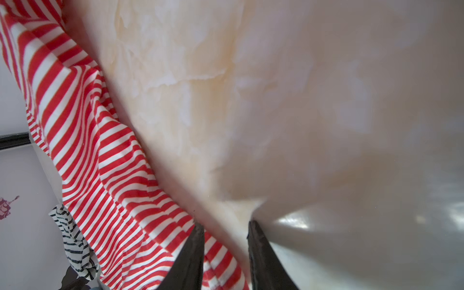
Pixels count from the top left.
- TCP centering move for the striped cloth at pixel column 81, row 151 (inches; count right and up as positive): (-5.2, 0.4)
- the striped cloth at pixel column 81, row 151 distance along gripper axis (inches): 2.7
